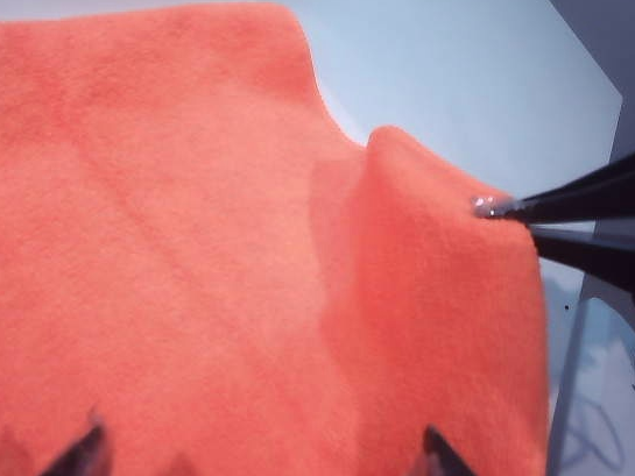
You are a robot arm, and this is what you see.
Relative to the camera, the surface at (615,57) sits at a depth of 83 cm.
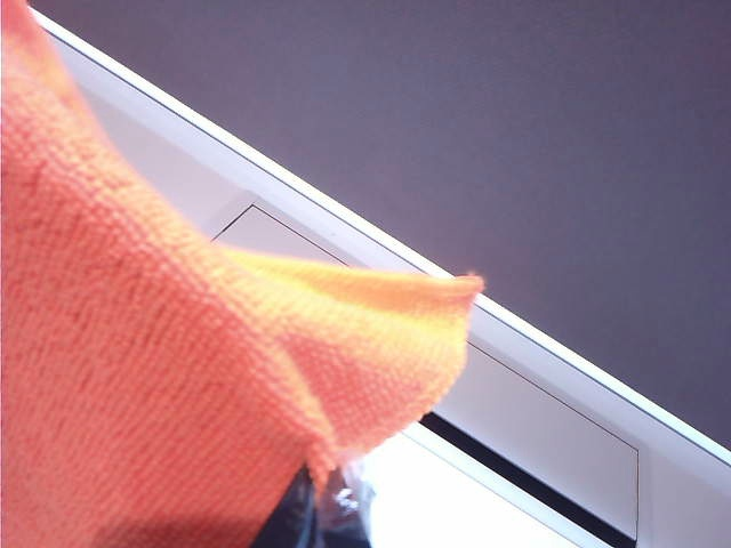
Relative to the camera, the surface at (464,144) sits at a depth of 36 cm.
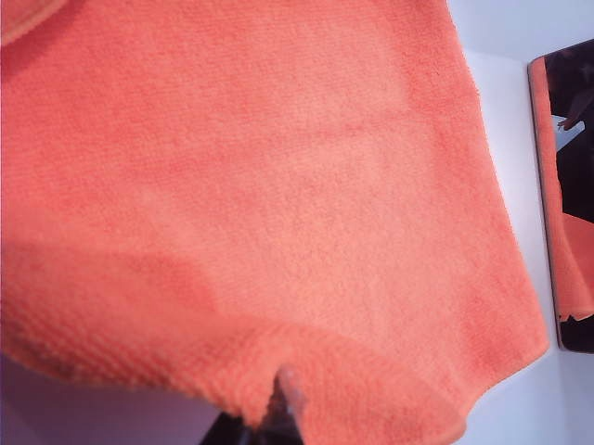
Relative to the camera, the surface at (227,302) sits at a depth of 17 cm.
